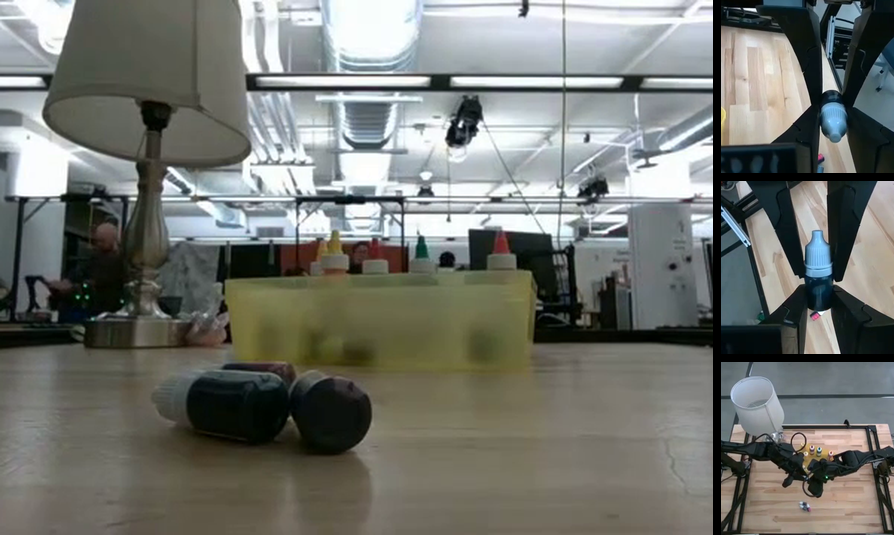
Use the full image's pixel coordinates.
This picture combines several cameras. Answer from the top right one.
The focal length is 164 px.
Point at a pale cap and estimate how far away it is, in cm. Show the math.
Location: (832, 119)
Opposite edges: (833, 102), (833, 142)
Size in pixels = 142 - 102 = 40 px
Real size ~ 2.3 cm
Distance = focal length * real size / size in pixels = 164 * 2.3 / 40 = 9.4 cm
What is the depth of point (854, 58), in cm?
9.7
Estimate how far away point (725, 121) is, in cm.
36.0
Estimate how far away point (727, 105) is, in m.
0.382
